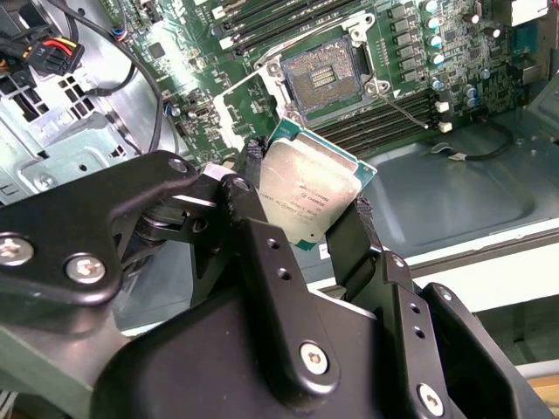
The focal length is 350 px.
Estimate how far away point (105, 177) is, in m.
0.087
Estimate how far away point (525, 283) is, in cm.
22.3
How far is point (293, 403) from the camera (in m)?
0.060
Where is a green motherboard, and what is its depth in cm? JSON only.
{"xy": [369, 73], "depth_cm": 29.2}
